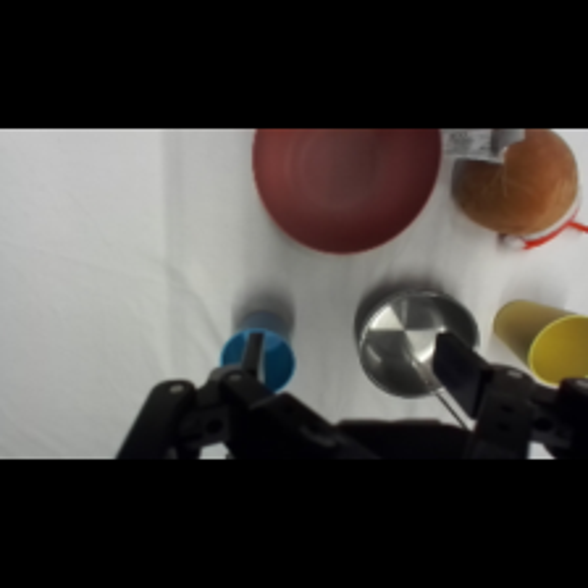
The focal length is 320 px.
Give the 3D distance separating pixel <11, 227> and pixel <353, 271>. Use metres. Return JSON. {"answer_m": 0.412}
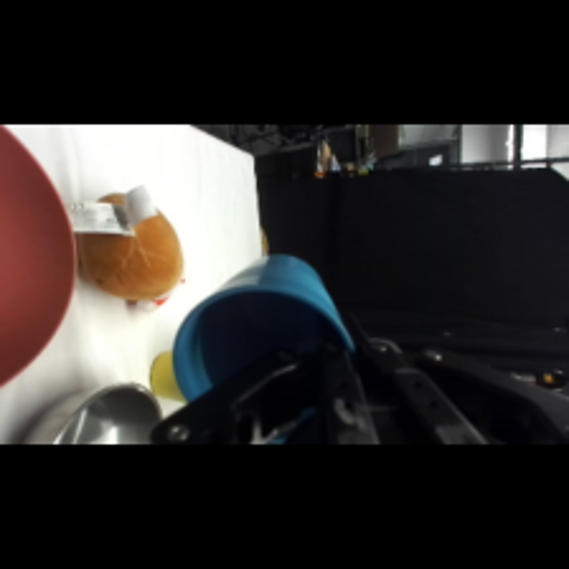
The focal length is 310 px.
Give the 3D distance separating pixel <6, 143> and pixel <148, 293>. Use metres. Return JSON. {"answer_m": 0.146}
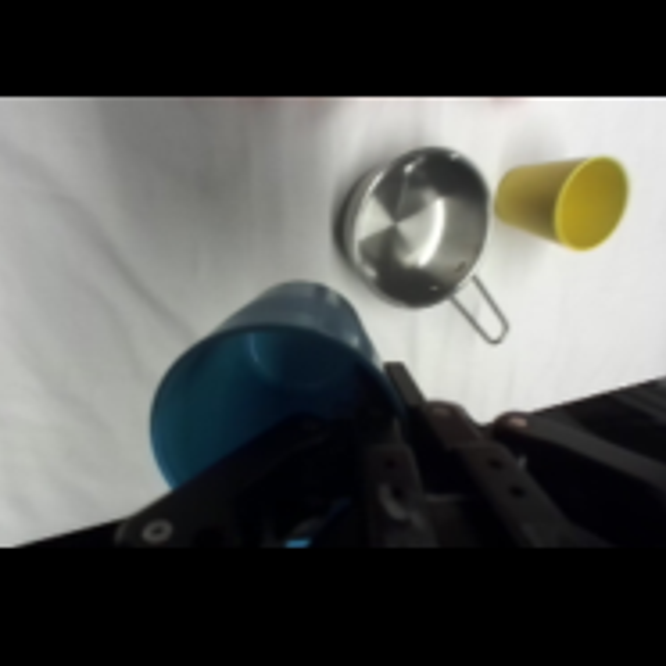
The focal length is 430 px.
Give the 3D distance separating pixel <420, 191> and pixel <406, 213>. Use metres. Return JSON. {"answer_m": 0.023}
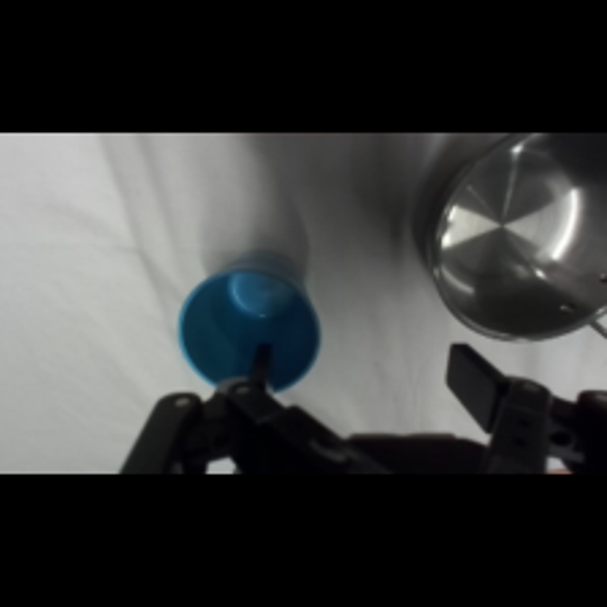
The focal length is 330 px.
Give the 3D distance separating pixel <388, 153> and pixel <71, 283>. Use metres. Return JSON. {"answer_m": 0.256}
